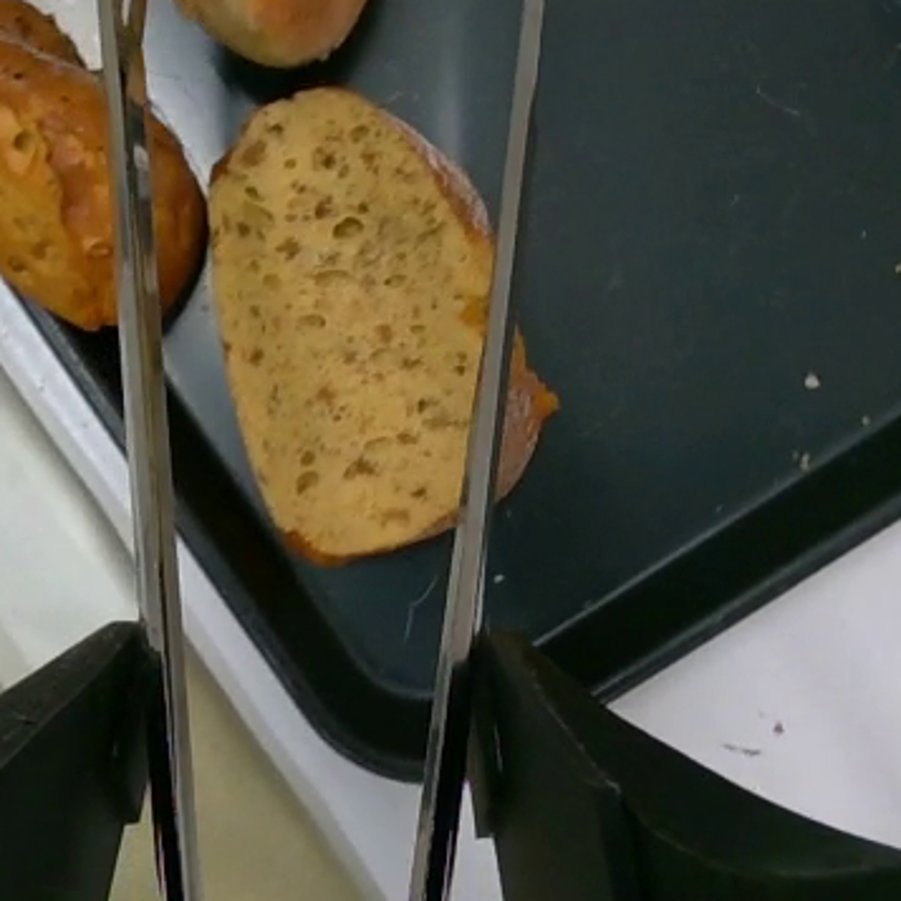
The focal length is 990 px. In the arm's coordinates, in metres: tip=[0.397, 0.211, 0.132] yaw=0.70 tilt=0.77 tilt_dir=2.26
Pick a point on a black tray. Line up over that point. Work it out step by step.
Black tray: at (826, 268)
Going straight down, the gripper lands at: (321, 559)
Offset right in the image ~ 0.130 m
Offset up in the image ~ 0.074 m
Image right, in the arm's axes = (cos(yaw), sin(yaw)) = (cos(0.70), sin(0.70)) = (0.765, 0.644)
Image up, in the arm's axes = (-sin(yaw), cos(yaw)) = (-0.644, 0.765)
Move = offset right * image right + offset up * image up = 0.130 * (0.765, 0.644) + 0.074 * (-0.644, 0.765) = (0.052, 0.140) m
Target = tip + move = (0.397, 0.211) + (0.052, 0.140) = (0.449, 0.351) m
Distance to move = sqrt(0.052**2 + 0.140**2) = 0.149 m
Lined up before the move (within 0.02 m)? 0.149 >= 0.02, so no
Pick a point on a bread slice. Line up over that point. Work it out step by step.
Bread slice: at (352, 235)
Going straight down, the gripper lands at: (321, 559)
Offset right in the image ~ 0.008 m
Offset up in the image ~ 0.077 m
Image right, in the arm's axes = (cos(yaw), sin(yaw)) = (cos(0.70), sin(0.70)) = (0.765, 0.644)
Image up, in the arm's axes = (-sin(yaw), cos(yaw)) = (-0.644, 0.765)
Move = offset right * image right + offset up * image up = 0.008 * (0.765, 0.644) + 0.077 * (-0.644, 0.765) = (-0.043, 0.064) m
Target = tip + move = (0.397, 0.211) + (-0.043, 0.064) = (0.354, 0.275) m
Distance to move = sqrt((-0.043)**2 + 0.064**2) = 0.077 m
Lined up before the move (within 0.02 m)? 0.077 >= 0.02, so no
